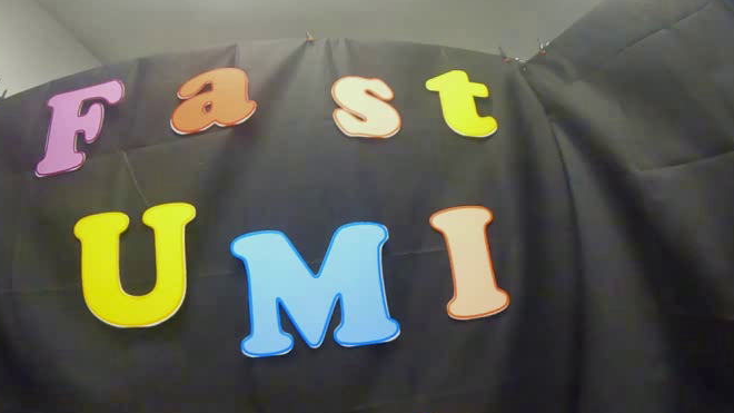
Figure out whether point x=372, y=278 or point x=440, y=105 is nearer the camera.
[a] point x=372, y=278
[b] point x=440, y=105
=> a
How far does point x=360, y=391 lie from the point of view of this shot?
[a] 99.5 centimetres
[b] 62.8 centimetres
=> b
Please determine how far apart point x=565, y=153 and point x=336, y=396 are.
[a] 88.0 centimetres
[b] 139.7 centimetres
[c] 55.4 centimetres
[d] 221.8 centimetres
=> a
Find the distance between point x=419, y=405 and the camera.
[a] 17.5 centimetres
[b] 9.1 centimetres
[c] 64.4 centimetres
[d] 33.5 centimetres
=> c
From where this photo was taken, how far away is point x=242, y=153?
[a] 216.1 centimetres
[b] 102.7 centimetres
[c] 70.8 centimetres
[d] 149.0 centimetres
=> c
